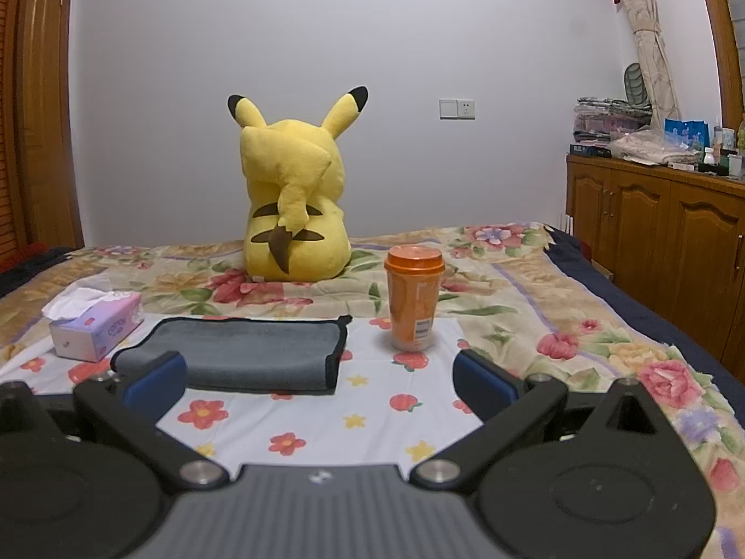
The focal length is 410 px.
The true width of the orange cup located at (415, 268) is 6.7 cm.
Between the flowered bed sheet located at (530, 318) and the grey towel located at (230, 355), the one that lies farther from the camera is the flowered bed sheet.
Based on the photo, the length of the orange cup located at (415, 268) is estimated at 14.7 cm.
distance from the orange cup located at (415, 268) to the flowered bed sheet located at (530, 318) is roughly 29.8 cm
